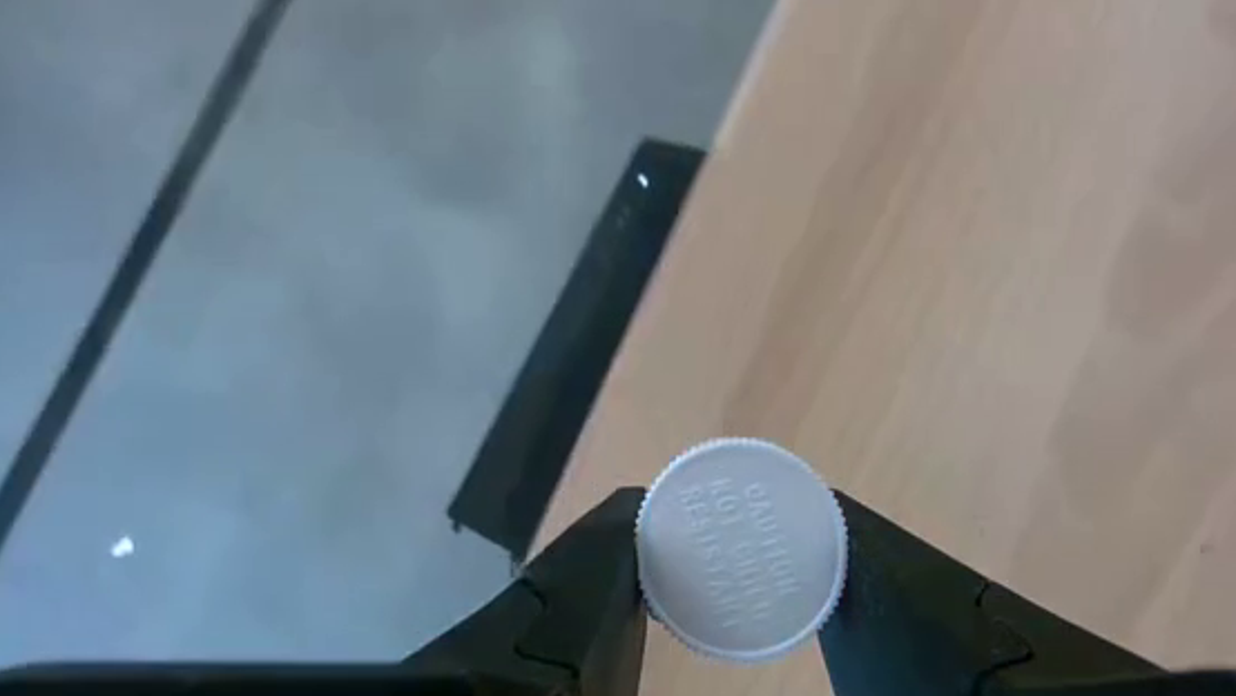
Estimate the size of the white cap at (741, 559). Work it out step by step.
True span ~ 2.6 cm
Edges: (741, 440), (741, 661)
Span in pixels = 661 - 440 = 221 px
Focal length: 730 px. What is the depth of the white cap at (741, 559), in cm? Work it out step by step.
Depth = focal length * true span / span in pixels = 730 * 2.6 / 221 = 8.6 cm
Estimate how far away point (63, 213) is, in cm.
146.1
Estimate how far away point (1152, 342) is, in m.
0.186
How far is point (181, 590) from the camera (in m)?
1.229
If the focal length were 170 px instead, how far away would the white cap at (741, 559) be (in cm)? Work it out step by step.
Depth = focal length * true span / span in pixels = 170 * 2.6 / 221 = 2.0 cm
